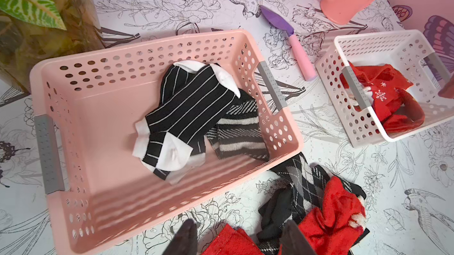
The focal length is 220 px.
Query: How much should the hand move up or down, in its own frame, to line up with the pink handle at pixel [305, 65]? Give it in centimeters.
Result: 3.9 cm down
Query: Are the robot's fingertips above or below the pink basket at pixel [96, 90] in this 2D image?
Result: below
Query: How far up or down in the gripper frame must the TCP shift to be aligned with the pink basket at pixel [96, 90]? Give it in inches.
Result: 1.4 in down
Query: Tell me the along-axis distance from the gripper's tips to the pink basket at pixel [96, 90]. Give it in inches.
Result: about 9.5 in
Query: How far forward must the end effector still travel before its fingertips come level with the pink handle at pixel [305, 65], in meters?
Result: about 0.388 m
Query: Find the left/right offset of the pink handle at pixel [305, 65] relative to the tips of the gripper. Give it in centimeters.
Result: 13.9 cm to the right
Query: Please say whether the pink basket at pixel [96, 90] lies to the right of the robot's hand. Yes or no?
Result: no
